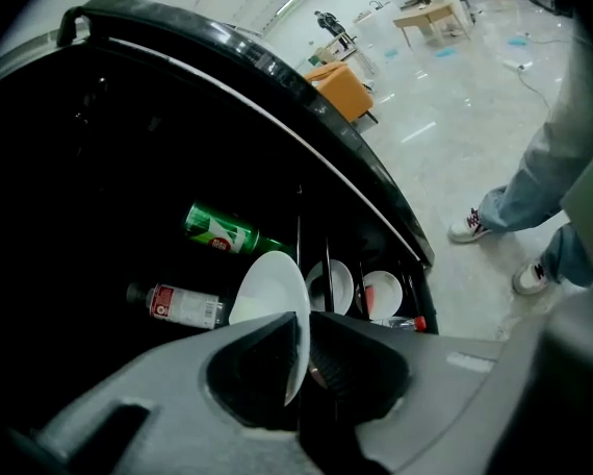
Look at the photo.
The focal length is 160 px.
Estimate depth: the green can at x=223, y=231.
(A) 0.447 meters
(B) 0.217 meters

B

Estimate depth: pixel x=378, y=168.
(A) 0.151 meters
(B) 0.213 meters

B

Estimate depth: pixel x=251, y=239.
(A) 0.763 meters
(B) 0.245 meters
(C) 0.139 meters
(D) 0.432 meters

B

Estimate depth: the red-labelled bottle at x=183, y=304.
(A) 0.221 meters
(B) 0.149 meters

A

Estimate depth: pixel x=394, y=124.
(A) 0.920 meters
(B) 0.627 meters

A

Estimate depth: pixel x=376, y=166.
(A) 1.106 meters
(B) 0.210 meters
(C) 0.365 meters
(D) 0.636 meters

B

